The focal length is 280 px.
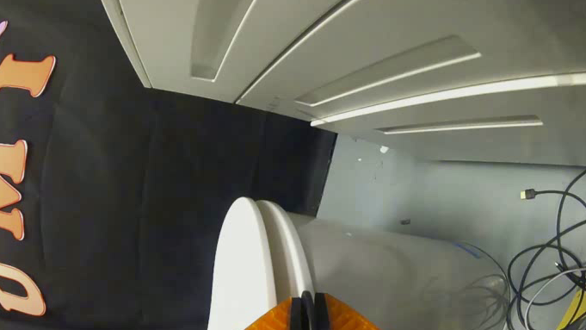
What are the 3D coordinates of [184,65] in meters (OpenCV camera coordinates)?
(-0.091, -0.097, 0.213)

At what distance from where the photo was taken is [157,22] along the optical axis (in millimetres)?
136

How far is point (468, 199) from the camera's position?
309mm

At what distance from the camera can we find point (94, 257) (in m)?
0.73

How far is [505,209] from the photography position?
25.7cm

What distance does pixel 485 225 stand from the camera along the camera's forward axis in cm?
27.8

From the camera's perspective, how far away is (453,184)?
1.088 feet

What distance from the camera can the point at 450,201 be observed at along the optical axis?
333 millimetres

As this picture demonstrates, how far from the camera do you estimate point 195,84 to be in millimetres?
268

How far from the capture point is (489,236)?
10.62 inches
